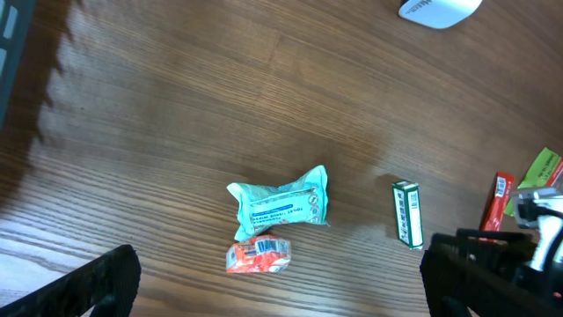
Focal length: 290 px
Measured from the camera, point 529,33 is 46.7 centimeters away.
Looking through the camera, point 529,123 is about 49.0 centimeters away.
With point 340,80 set to zero depth, point 493,160 sits at 9.3 centimeters.
Measured from the camera, point 423,149 is 43.4 centimeters away.
The camera's distance to point 63,136 comes out to 30.3 centimeters.
Point 63,136 and point 423,149 sit about 46.8 centimeters from each other.
Point 298,116 appears at a camera distance of 37.3 centimeters.
